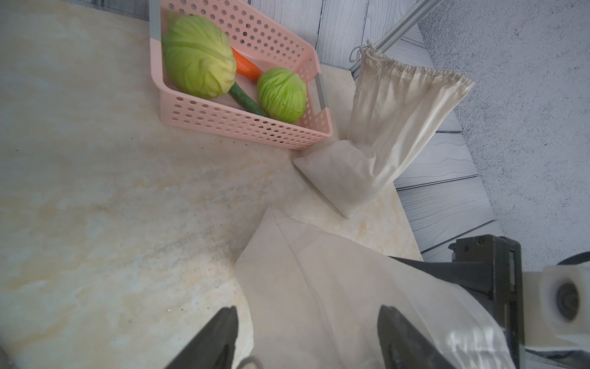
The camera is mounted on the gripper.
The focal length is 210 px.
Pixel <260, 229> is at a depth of 0.308 metres.
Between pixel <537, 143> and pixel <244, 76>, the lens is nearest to pixel <244, 76>.
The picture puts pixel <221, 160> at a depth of 0.333 metres.
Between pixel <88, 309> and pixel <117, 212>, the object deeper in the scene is pixel <117, 212>.
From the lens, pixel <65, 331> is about 0.196 metres away.
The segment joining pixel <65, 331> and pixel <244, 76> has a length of 0.403 metres.
